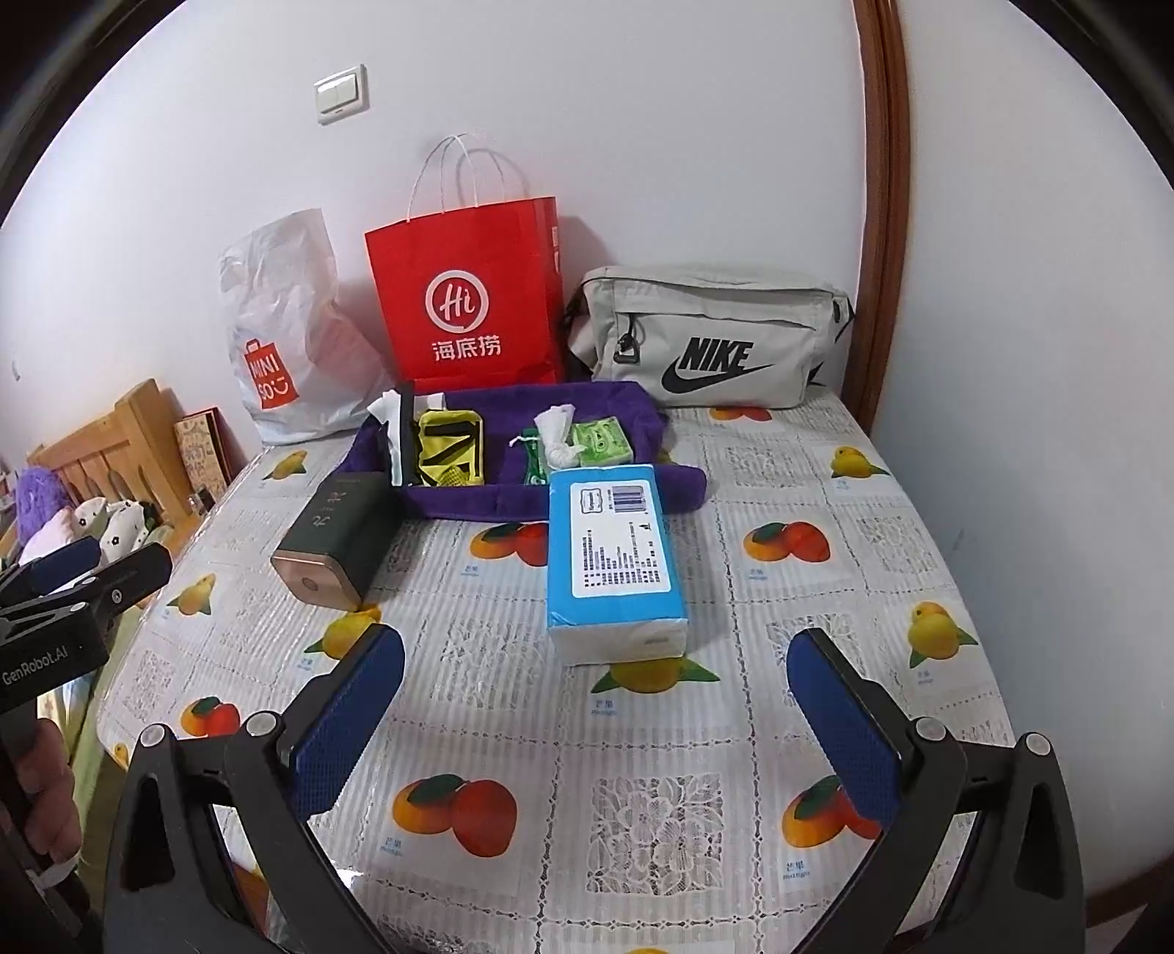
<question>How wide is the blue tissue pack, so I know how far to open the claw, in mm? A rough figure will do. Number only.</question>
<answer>87</answer>
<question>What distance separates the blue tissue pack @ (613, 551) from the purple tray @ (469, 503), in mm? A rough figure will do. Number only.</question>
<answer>169</answer>
